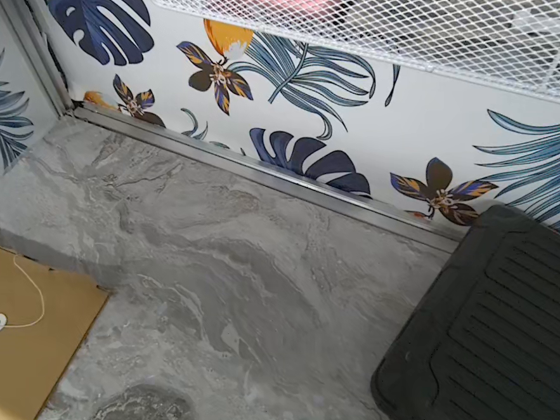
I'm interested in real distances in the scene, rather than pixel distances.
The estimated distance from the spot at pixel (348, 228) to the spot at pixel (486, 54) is 34.4cm.
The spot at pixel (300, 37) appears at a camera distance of 34.3cm.
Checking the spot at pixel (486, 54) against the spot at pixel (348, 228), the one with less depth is the spot at pixel (486, 54).
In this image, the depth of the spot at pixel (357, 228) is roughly 61.5cm.
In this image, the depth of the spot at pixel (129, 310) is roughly 53.7cm.
